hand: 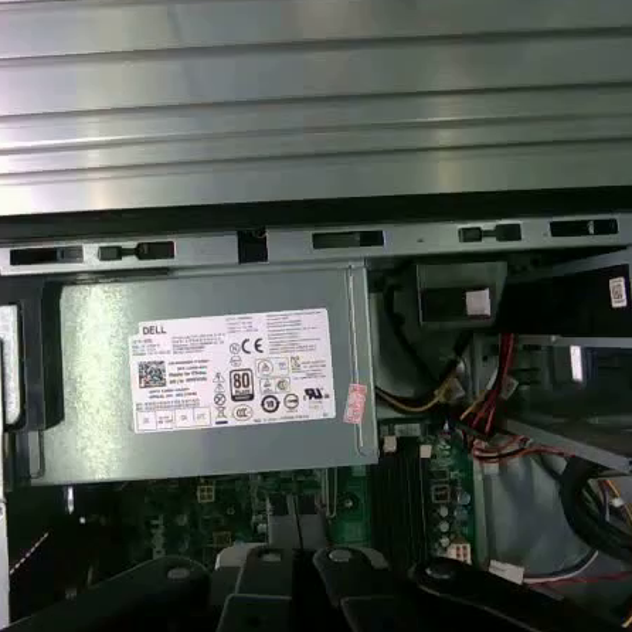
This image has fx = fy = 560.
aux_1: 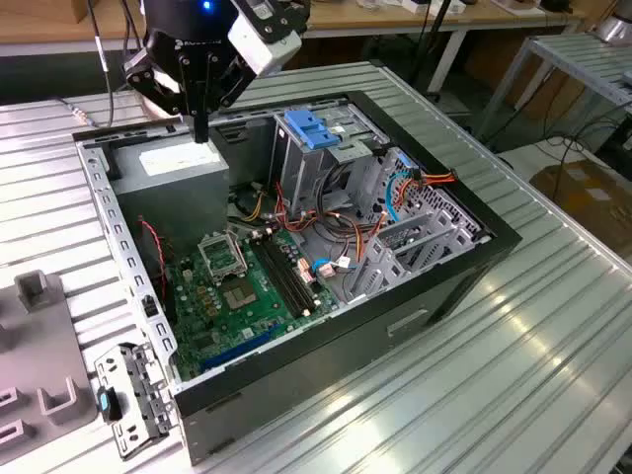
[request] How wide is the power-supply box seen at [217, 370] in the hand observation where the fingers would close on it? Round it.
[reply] 3 inches
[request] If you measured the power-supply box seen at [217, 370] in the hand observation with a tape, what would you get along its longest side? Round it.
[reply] 5 inches
